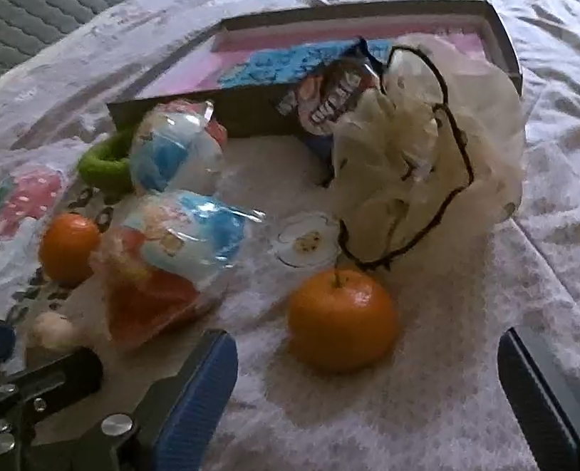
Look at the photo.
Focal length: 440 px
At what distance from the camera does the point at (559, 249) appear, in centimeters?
15.8 centimeters.

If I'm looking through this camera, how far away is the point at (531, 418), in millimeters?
81 millimeters.

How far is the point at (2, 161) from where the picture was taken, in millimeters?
377 millimeters.

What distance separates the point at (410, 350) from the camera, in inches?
5.9 inches.

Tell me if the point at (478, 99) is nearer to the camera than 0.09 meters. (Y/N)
N.

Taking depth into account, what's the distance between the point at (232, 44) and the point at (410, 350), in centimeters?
41.9 centimeters.

